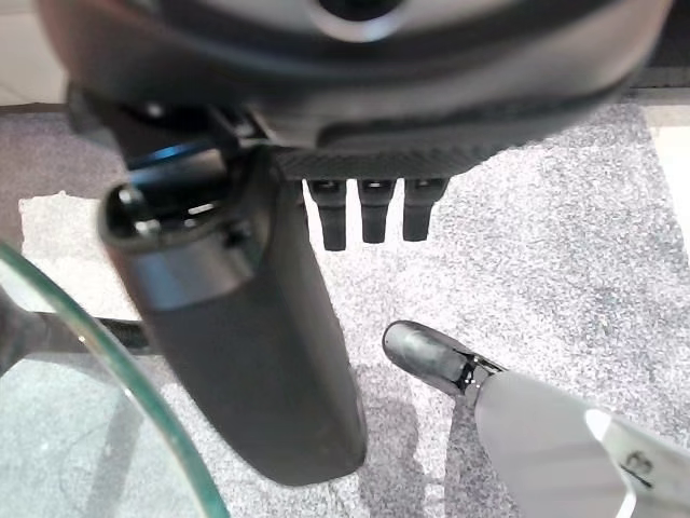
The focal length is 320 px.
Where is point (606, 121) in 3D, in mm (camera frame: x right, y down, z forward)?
(391, -217, 481)

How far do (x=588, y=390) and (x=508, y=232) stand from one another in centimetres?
22.4

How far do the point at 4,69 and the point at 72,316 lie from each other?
478mm

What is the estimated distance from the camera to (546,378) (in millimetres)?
416

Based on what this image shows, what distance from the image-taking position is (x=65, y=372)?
1.428 ft

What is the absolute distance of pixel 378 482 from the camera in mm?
406

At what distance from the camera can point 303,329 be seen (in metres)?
0.07

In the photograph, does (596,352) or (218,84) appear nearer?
(218,84)

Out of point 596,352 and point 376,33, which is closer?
point 376,33

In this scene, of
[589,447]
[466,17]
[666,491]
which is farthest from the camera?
[589,447]

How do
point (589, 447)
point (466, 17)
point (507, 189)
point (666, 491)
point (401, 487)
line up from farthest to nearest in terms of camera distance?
point (507, 189) → point (401, 487) → point (589, 447) → point (666, 491) → point (466, 17)

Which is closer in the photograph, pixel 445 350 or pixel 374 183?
pixel 374 183

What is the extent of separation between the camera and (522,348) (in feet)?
1.40

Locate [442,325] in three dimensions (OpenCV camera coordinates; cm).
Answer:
(13.4, 7.8, 43.9)

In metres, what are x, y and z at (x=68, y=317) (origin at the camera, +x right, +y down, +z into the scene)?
(-0.109, 0.020, 0.129)

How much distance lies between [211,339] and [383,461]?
424mm

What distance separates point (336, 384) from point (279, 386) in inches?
0.69

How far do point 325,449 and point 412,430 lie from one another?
37.8 cm

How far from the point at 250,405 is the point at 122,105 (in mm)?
62

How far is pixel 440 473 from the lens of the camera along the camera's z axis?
0.40m

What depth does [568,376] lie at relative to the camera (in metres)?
0.41

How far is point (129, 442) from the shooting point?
414 mm

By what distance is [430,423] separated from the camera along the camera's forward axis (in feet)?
1.36
